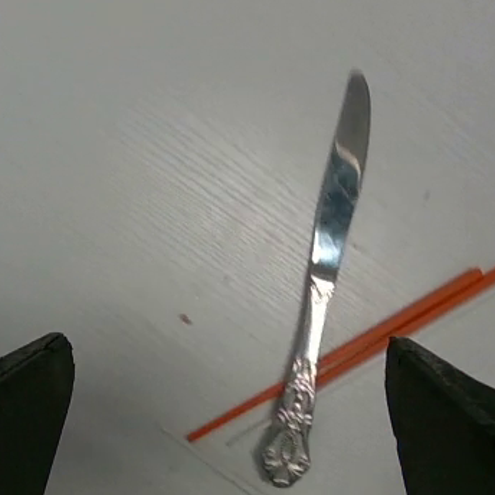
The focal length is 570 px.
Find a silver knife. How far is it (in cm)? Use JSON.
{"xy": [284, 455], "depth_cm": 30.7}
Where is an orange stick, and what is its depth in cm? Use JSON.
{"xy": [441, 297], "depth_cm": 32.3}
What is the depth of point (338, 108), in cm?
31.5
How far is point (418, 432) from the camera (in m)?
0.119
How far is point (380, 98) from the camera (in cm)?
31.9
